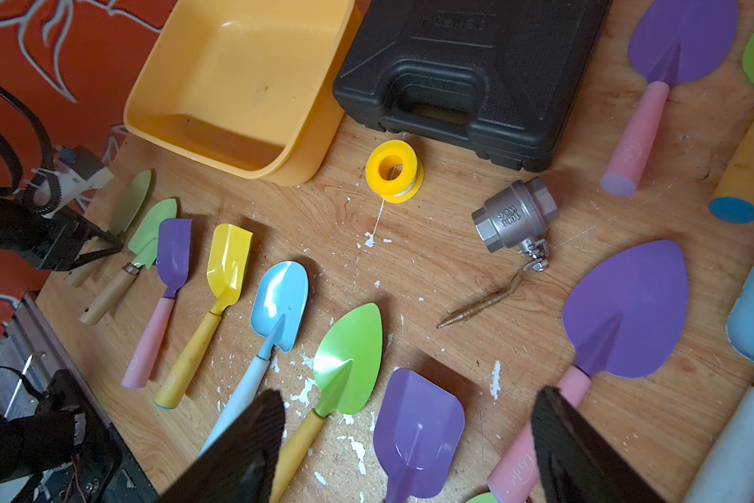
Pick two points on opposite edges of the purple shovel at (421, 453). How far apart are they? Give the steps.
Real span ≈ 7.1 cm
Edge pixels: (373, 439), (451, 462)
Apparent span = √((451 - 373)² + (462 - 439)²) = 81 px
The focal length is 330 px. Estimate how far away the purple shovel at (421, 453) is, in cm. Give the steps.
Distance = focal length × real span / apparent span = 330 × 7.1 / 81 = 28.9 cm
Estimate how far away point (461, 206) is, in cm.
33.2
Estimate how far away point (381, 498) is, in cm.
28.8
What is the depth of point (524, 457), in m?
0.230
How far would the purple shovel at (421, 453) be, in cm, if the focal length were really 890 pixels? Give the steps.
Distance = focal length × real span / apparent span = 890 × 7.1 / 81 = 78.0 cm
